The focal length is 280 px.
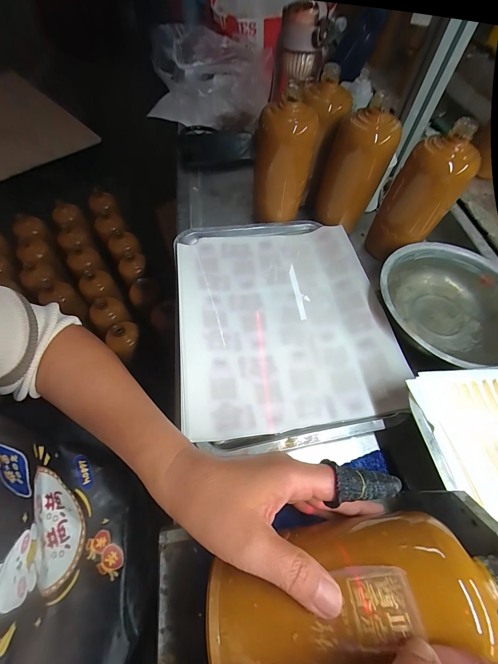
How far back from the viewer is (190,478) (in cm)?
18.4

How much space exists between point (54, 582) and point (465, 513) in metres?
0.312

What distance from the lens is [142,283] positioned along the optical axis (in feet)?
2.307

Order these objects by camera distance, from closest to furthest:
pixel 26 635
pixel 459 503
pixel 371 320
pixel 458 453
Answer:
pixel 26 635
pixel 459 503
pixel 458 453
pixel 371 320

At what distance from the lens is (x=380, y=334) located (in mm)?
366

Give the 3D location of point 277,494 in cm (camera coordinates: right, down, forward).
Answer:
(1.8, 10.4, 17.8)

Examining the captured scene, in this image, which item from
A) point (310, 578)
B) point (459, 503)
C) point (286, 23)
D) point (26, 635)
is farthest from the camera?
point (286, 23)

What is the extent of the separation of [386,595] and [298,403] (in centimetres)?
18.7

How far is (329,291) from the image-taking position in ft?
1.355

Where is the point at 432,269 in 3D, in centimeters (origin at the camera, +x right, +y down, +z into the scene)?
(28.0, -9.5, 42.5)

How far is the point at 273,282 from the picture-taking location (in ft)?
1.404

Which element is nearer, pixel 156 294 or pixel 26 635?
pixel 26 635

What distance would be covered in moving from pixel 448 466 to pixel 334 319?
0.674 ft

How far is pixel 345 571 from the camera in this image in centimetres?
16.5

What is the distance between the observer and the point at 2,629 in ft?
0.511

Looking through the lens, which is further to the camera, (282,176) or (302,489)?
(282,176)

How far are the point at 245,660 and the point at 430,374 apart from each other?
275 millimetres

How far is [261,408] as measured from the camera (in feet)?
1.065

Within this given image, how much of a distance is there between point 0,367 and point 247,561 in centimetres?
24.3

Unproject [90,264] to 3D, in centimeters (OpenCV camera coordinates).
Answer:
(-42.3, -18.0, 74.1)

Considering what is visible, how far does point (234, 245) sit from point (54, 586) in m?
0.434

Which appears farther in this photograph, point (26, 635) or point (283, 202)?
point (283, 202)

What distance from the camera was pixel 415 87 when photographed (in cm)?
41.9
